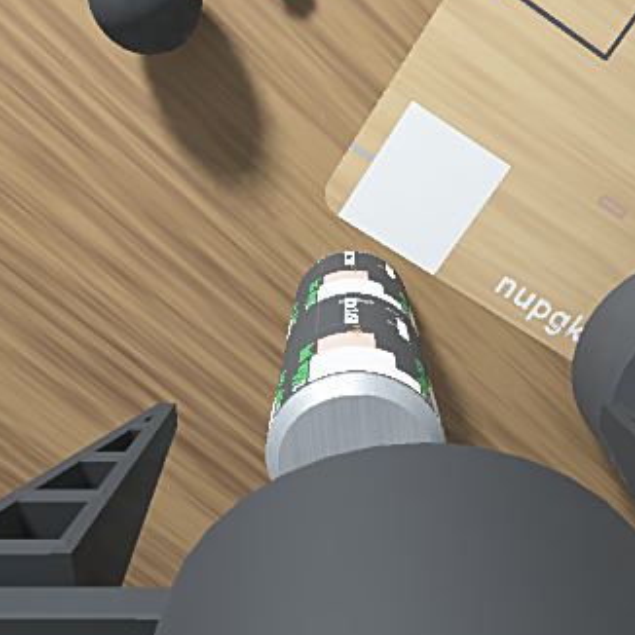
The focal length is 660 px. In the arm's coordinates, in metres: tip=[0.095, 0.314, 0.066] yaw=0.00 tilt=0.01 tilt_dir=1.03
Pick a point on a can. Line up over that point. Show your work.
Can: at (349, 367)
Spot straight below the gripper: (367, 246)
Gap right in the image ≈ -0.009 m
Gap up in the image ≈ -0.001 m
Image right, in the arm's axes = (cos(yaw), sin(yaw)) = (cos(0.00), sin(0.00)) = (1.000, 0.000)
Image up, in the arm's axes = (-sin(yaw), cos(yaw)) = (0.000, 1.000)
Move = gap right × image right + gap up × image up = -0.009 × (1.000, 0.000) + (-0.001) × (0.000, 1.000) = (-0.009, -0.001) m
Target = tip + move = (0.095, 0.314) + (-0.009, -0.001) = (0.086, 0.313) m
Distance to move = √((-0.009)² + (-0.001)²) = 0.009 m
Lined up to begin with (within 0.02 m)? 0.009 < 0.02, so yes
